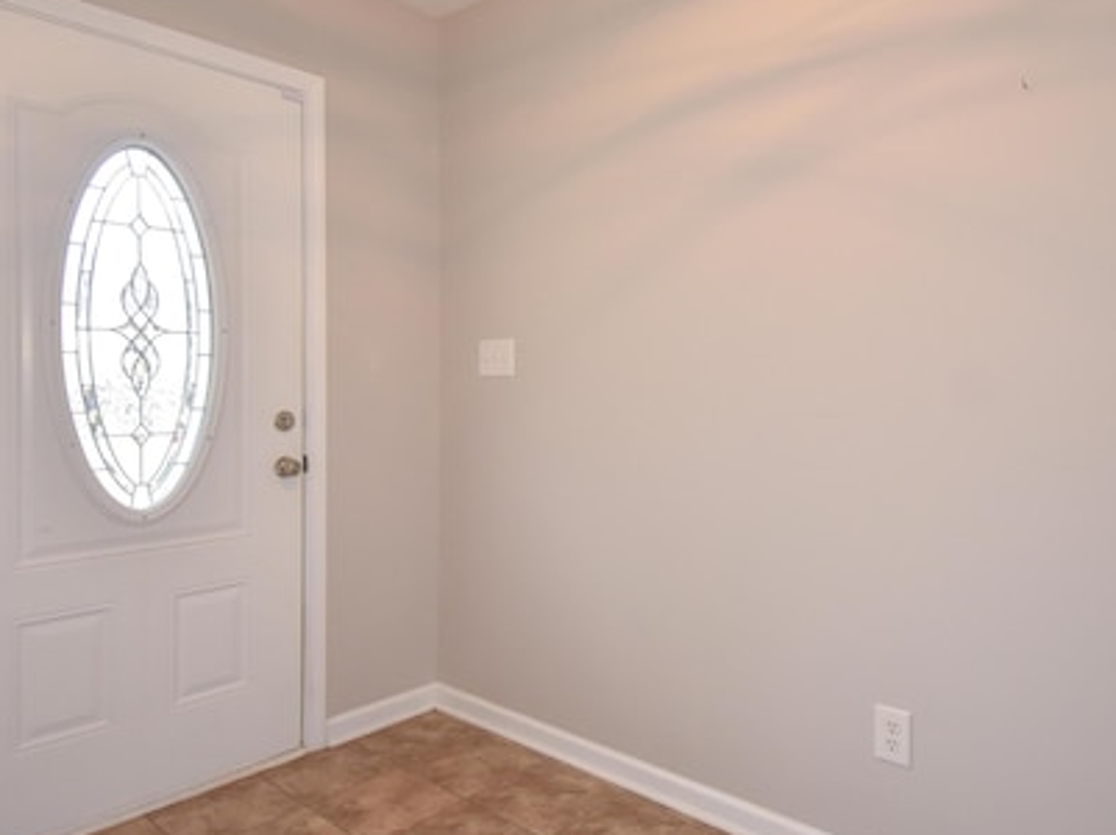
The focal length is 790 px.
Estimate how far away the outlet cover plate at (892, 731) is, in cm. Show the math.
Edges: (893, 706), (893, 764)
True span ≈ 14.1 cm
Apparent span = 764 - 706 = 58 px
Depth = focal length * true span / apparent span = 790 * 14.1 / 58 = 192.1 cm
